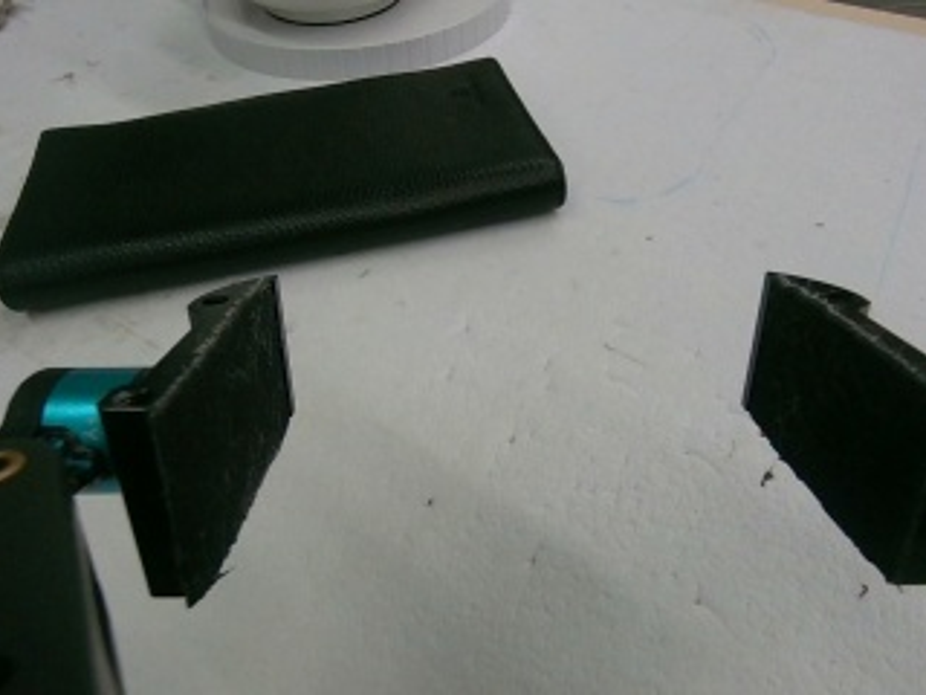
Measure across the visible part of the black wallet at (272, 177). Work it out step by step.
Physical size ≈ 18.1 cm
Edge pixels: (6, 226), (536, 130)
Size in pixels = √((536 − 6)² + (226 − 130)²) = 539 px
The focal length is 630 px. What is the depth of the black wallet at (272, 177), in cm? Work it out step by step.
Depth = focal length × physical size / size in pixels = 630 × 18.1 / 539 = 21.2 cm
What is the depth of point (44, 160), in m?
0.229
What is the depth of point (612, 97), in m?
0.277
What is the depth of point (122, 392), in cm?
7.5
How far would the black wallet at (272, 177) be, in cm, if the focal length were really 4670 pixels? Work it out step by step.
Depth = focal length × physical size / size in pixels = 4670 × 18.1 / 539 = 156.8 cm
